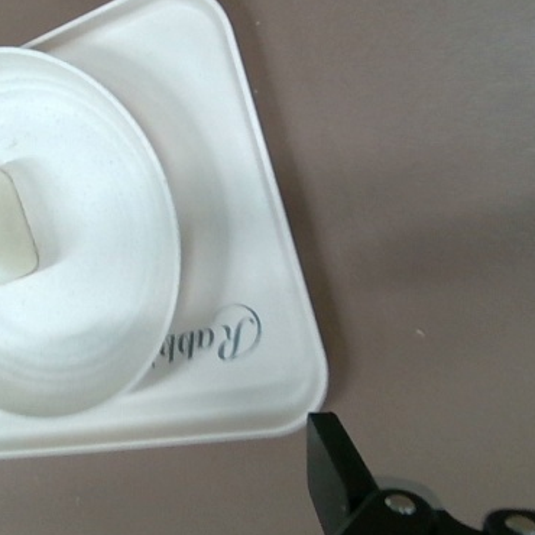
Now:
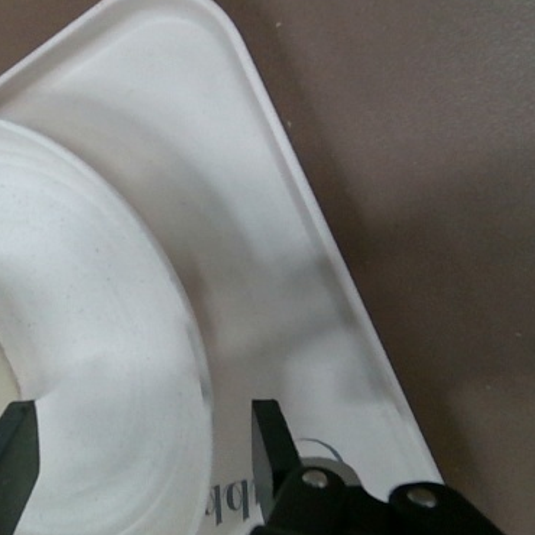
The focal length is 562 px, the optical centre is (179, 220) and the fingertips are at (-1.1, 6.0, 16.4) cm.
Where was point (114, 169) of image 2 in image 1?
[133, 105]
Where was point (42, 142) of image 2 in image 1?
[87, 79]
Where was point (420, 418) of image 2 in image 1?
[314, 305]
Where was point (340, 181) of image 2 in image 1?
[283, 134]
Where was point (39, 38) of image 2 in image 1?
[90, 5]
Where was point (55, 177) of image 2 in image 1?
[88, 105]
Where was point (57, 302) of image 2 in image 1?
[75, 197]
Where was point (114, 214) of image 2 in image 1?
[129, 137]
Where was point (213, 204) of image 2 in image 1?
[197, 139]
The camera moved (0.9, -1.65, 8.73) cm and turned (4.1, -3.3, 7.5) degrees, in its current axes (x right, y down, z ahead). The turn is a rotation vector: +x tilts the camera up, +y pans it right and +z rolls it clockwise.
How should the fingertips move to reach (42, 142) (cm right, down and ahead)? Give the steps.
In image 1: (87, 79)
Lens distortion: small
With the camera's turn undone = (87, 79) rotated by (-4.1, 3.3, -7.5) degrees = (106, 133)
Parallax in x = 106 - 42 = 64 px
Pixels from centre = 106 - 179 = -73 px
Depth = (focal length * move right - pixels from centre * move ahead) / parallax = (562 * 0.9 - (-73) * 8.73) / 64 = (505.8 - (-637.29)) / 64 = 1143.09 / 64 = 17.9 cm
Right of the camera = (x - centre x) * depth / focal length = (42 - 179) * 17.9 / 562 = -4.4 cm
Down from the camera = (y - centre y) * depth / focal length = (142 - 220) * 17.9 / 562 = -2.5 cm
From the fingertips = (right, down, depth) - fingertips = (-4.4, -2.5, 17.9) - (-1.1, 6.0, 16.4) = (-3.3, -8.5, 1.5) cm
If I closed now, would that point be between the fingertips? no
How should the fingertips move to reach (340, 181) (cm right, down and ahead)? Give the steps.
In image 1: (283, 134)
Lens distortion: small
With the camera's turn undone = (283, 134) rotated by (-4.1, 3.3, -7.5) degrees = (306, 159)
Parallax in x = 306 - 340 = -34 px
Pixels from centre = 306 - 179 = 127 px
Depth = (focal length * move right - pixels from centre * move ahead) / parallax = (562 * 0.9 - 127 * 8.73) / (-34) = (505.8 - 1108.71) / (-34) = -602.91 / (-34) = 17.7 cm
Right of the camera = (x - centre x) * depth / focal length = (340 - 179) * 17.7 / 562 = 5.1 cm
Down from the camera = (y - centre y) * depth / focal length = (181 - 220) * 17.7 / 562 = -1.2 cm
From the fingertips = (right, down, depth) - fingertips = (5.1, -1.2, 17.7) - (-1.1, 6.0, 16.4) = (6.2, -7.2, 1.3) cm
If I closed now, would that point be between the fingertips? no
